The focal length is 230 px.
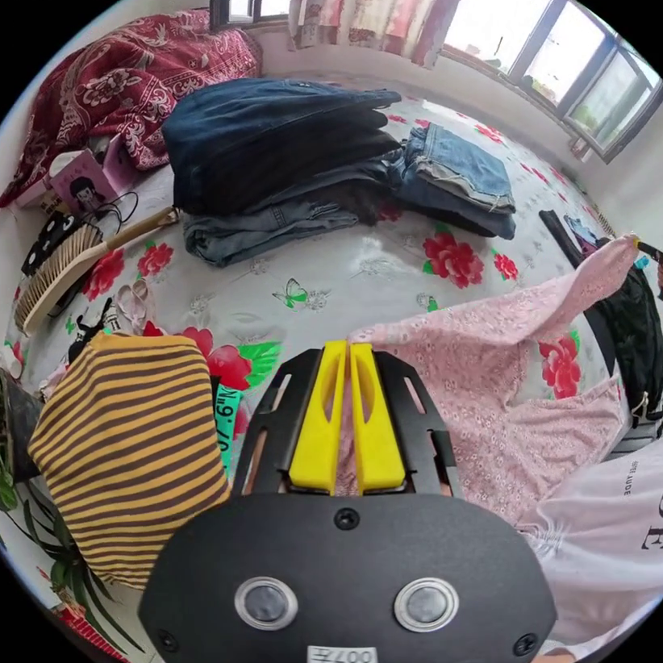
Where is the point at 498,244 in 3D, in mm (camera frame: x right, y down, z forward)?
(491, -269, 538)

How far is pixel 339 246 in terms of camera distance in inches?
18.78

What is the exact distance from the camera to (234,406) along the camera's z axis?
0.316 metres

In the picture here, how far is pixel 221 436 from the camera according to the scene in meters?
0.295

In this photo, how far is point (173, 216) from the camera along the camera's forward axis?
0.462 meters

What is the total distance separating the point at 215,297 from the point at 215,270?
6.4cm

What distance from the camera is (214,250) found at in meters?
0.417

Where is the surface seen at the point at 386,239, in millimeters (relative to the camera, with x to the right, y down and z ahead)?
(125, -214, 495)

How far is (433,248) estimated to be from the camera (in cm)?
50.1

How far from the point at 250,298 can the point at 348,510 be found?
0.418 m

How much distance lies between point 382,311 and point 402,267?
0.408 feet

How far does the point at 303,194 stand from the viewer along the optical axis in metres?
0.427

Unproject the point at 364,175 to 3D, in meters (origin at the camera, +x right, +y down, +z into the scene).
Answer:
(0.064, -0.335, 0.420)

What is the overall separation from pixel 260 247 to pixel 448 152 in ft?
1.663

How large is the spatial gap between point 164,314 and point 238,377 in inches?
8.30

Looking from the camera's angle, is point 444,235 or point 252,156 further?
point 444,235

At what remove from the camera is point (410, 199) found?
0.455 meters

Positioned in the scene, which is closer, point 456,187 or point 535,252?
point 456,187

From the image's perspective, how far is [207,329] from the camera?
0.392m

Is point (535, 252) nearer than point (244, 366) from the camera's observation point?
No

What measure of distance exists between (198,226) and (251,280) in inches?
6.66
